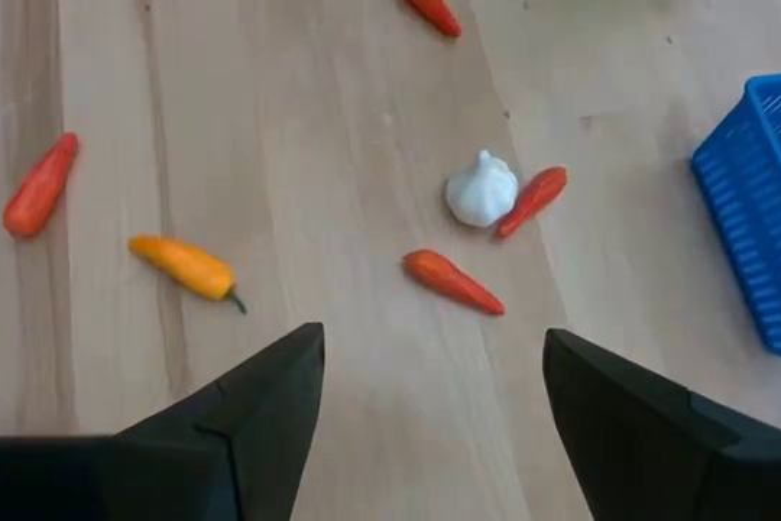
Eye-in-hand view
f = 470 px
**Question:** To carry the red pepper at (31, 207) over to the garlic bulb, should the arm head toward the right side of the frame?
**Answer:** yes

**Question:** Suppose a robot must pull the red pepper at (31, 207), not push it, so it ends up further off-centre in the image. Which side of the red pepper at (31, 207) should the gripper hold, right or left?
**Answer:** left

